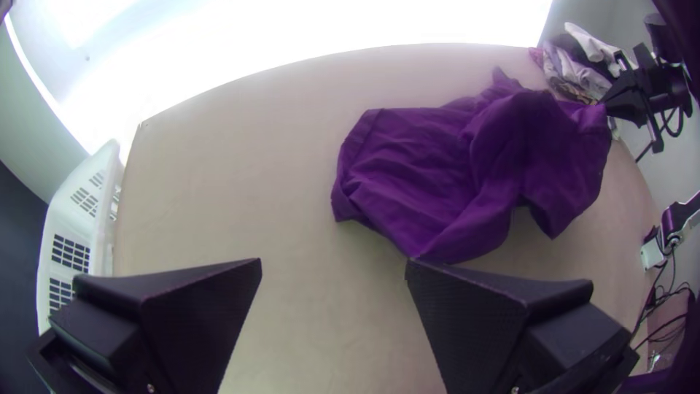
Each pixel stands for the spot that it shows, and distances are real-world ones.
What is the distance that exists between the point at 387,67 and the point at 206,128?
34.4 centimetres

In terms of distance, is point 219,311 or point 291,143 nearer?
point 219,311

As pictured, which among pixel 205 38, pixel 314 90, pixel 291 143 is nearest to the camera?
pixel 291 143

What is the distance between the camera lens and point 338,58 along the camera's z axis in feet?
1.45

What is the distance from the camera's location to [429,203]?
0.757 feet

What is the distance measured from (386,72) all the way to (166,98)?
52.9cm

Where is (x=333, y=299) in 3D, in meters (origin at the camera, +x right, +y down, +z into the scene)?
(0.001, 0.096, 0.235)

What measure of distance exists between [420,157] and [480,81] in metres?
0.30

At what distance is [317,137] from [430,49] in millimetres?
369

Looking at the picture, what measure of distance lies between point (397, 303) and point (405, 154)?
0.17m

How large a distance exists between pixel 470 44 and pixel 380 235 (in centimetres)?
57.3

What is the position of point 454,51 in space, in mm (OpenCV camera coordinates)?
(283, -348, 457)

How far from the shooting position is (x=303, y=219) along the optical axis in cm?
28.0

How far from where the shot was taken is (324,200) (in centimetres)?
29.0

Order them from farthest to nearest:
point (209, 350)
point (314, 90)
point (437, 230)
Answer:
point (314, 90), point (437, 230), point (209, 350)

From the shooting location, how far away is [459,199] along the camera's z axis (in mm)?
226

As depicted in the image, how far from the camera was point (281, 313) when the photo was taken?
0.760ft

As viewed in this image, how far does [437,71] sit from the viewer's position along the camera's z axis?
0.41 m

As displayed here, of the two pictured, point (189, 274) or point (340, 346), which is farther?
point (340, 346)

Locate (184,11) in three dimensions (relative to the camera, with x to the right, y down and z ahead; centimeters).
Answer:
(-35.9, -46.1, 39.6)

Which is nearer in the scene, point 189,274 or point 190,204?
point 189,274

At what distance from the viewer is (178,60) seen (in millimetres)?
498

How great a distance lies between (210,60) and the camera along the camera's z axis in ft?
1.75
